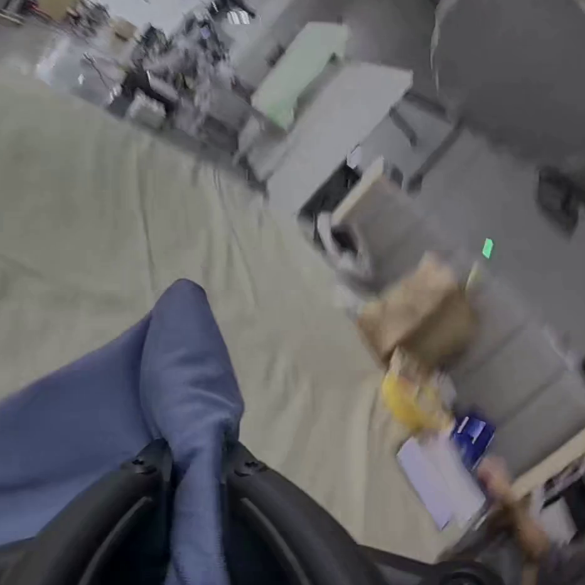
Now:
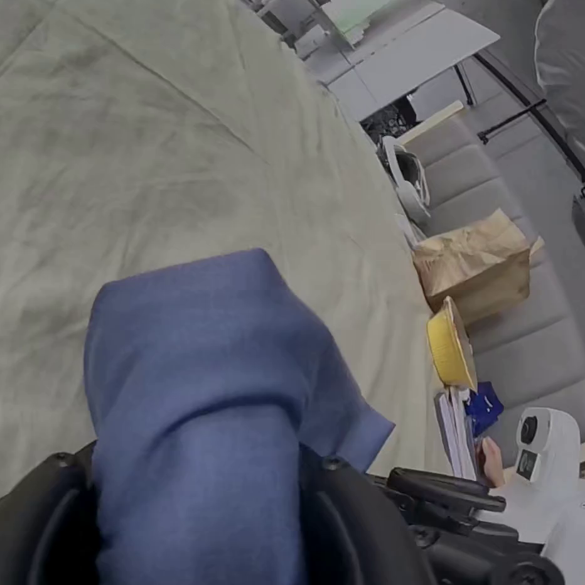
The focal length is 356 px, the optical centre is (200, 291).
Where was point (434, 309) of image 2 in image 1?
[387, 365]
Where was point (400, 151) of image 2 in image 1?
[336, 227]
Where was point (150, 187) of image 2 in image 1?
[51, 375]
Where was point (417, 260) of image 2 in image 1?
[363, 325]
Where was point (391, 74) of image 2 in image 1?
[327, 146]
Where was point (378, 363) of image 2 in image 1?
[292, 447]
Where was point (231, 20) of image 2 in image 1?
[140, 175]
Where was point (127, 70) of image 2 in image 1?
[32, 285]
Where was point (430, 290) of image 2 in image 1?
[381, 348]
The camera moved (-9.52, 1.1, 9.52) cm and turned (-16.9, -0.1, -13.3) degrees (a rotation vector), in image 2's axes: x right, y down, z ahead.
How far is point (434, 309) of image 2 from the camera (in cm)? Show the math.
In image 1: (387, 365)
Lens distortion: too large to triangulate
Depth ≈ 64.8 cm
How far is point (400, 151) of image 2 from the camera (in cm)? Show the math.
In image 1: (336, 227)
Lens distortion: too large to triangulate
Depth ≈ 94.9 cm
